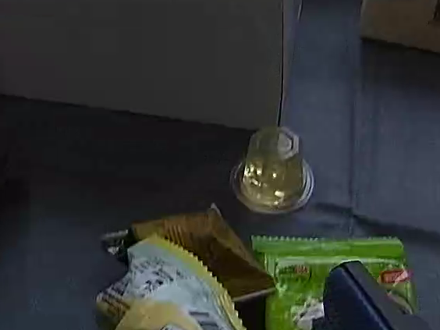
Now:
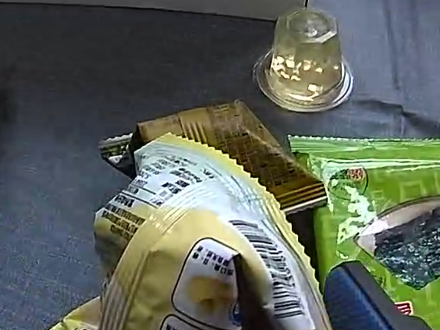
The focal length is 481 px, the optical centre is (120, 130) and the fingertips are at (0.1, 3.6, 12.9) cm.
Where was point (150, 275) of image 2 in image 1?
out of view
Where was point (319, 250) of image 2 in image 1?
[267, 327]
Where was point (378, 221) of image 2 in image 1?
[318, 306]
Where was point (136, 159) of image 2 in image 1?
[128, 256]
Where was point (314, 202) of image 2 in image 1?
[265, 291]
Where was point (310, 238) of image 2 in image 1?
[260, 318]
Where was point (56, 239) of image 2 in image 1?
[64, 311]
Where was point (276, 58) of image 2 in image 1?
[248, 169]
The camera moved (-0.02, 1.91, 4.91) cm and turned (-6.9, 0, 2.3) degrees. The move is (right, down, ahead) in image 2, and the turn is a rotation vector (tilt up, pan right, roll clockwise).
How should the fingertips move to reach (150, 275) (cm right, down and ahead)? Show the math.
Same point in image 1: out of view, so can't triangulate
Depth ≈ 10.0 cm
Right of the camera = (x - centre x) * depth / focal length = (150 - 120) * 10.0 / 481 = 0.6 cm
Down from the camera = (y - centre y) * depth / focal length = (275 - 130) * 10.0 / 481 = 3.0 cm
Offset = (right, down, depth) - fingertips = (0.6, 3.0, 10.0) - (0.1, 3.6, 12.9) = (0.5, -0.6, -2.9) cm
Between the fingers? maybe
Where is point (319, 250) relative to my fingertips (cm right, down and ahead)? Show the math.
Same point in image 1: (267, 327)
Lens distortion: noticeable, but triangulation still works here
Corrected for the turn = (267, 327) rotated by (6.9, 0, -2.3) degrees = (268, 257)
Shift in x = 268 - 319 = -51 px
Pixels from centre = 268 - 120 = 148 px
Depth = (focal length * move right - pixels from centre * move ahead) / shift = (481 * (-0.02) - 148 * 4.91) / (-51) = (-9.62 - 726.68) / (-51) = -736.3 / (-51) = 14.4 cm
Right of the camera ≈ 6.5 cm
Down from the camera ≈ 4.0 cm
Offset = (right, down, depth) - fingertips = (6.5, 4.0, 14.4) - (0.1, 3.6, 12.9) = (6.4, 0.4, 1.5) cm
Between the fingers? no
